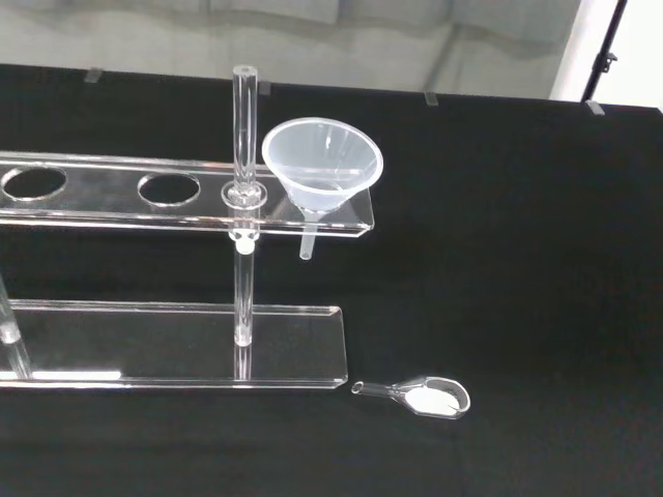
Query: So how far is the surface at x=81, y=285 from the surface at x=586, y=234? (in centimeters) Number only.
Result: 60.2
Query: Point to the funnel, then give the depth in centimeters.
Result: x=322, y=167, 50.1 centimetres
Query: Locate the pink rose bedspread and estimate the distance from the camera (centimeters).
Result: not in frame
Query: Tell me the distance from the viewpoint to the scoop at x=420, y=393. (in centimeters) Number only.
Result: 58.7
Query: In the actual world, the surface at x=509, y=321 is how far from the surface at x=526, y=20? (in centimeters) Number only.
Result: 103.3
